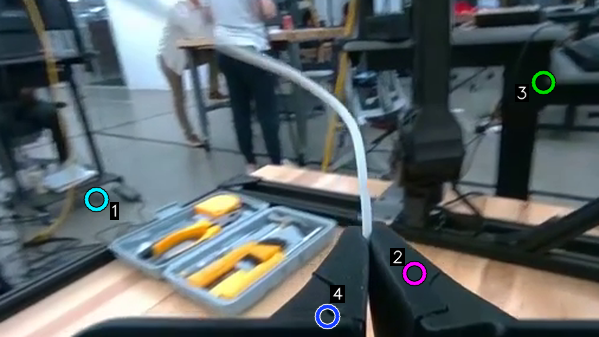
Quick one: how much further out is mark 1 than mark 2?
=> 269.2 cm
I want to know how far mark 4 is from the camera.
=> 5.7 cm
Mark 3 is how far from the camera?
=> 72.1 cm
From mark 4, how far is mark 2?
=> 2.2 cm
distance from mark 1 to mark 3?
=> 280.3 cm
